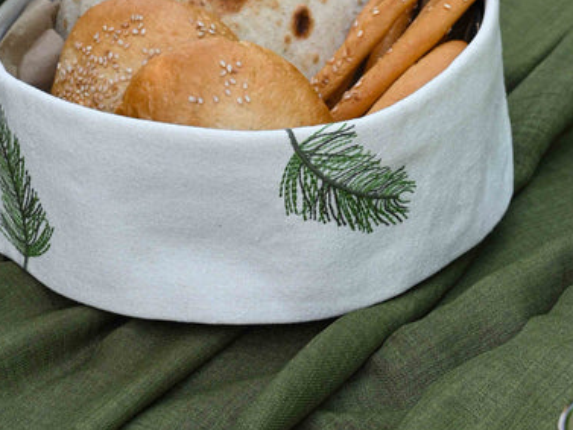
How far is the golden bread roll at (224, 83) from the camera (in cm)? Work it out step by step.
Edges: (126, 87), (328, 116)
Real size ≈ 8.1 cm
Size in the image = √((328 − 126)² + (116 − 87)²) = 204 px
Focal length ≈ 1700 px
Depth = focal length × real size / size in the image = 1700 × 8.1 / 204 = 67.5 cm
